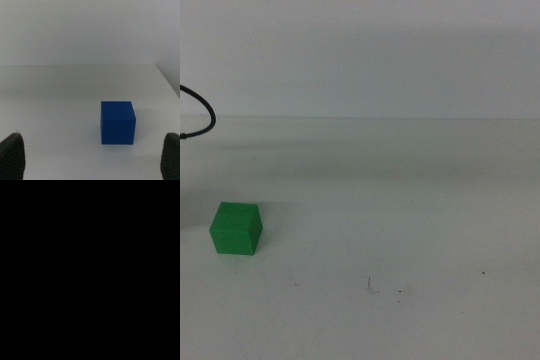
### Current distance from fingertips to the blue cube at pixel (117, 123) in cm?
22.1 cm

